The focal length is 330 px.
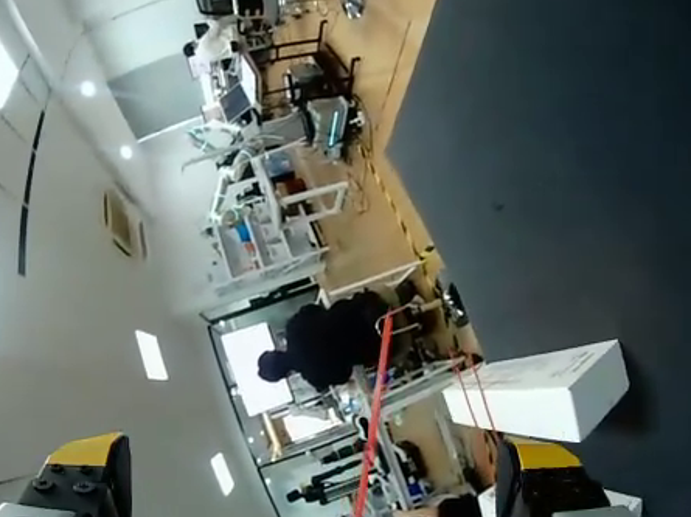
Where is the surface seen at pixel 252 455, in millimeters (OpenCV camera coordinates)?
(-1775, 3821, 5359)

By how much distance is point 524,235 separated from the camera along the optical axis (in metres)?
0.383

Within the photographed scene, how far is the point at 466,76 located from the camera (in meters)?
0.374

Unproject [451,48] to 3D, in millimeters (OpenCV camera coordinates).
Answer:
(152, -296, 373)

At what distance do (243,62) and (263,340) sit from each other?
1.982 metres

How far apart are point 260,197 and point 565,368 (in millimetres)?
4965

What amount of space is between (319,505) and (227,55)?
24.781 ft

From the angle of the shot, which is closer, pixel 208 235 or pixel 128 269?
pixel 128 269

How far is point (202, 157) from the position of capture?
2.637 metres

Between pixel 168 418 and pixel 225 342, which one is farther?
pixel 168 418

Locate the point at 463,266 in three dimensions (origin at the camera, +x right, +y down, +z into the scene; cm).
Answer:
(20.2, 0.9, 53.7)

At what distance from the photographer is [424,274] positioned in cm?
227.9

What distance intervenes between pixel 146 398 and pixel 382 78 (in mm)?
3554

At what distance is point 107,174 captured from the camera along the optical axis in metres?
3.344

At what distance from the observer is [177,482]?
2473mm

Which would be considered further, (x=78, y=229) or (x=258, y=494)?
(x=258, y=494)

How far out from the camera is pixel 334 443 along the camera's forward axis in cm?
541.2

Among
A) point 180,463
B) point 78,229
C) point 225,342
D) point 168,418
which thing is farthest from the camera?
point 168,418

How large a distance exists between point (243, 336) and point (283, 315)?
150.08 inches

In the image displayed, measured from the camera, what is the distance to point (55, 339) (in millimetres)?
1573

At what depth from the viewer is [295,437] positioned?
555.9 centimetres

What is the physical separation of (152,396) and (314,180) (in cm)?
322.8

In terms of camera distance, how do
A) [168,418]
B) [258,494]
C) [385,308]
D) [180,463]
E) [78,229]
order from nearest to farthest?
[385,308] < [78,229] < [180,463] < [168,418] < [258,494]
